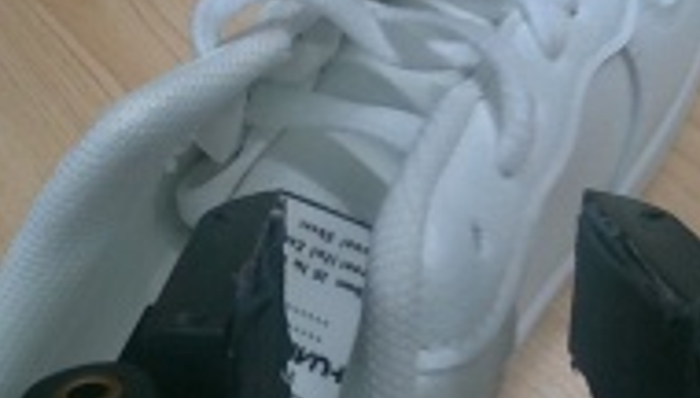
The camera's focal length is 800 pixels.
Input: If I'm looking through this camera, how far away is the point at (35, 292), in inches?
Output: Approximately 5 inches.
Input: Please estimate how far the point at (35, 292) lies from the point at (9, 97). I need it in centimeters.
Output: Approximately 15 centimeters.
